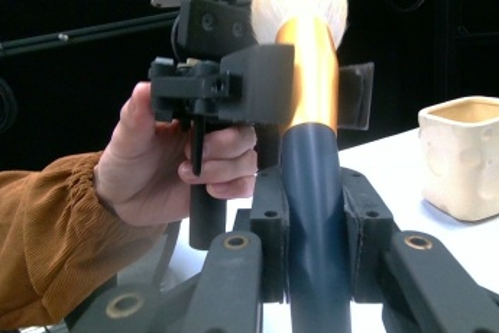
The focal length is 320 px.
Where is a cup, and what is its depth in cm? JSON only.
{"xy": [475, 128], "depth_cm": 27.6}
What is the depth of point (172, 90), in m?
0.12
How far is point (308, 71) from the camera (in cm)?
9.7
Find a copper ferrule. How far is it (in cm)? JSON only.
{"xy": [321, 102], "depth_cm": 9.3}
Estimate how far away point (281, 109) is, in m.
0.10
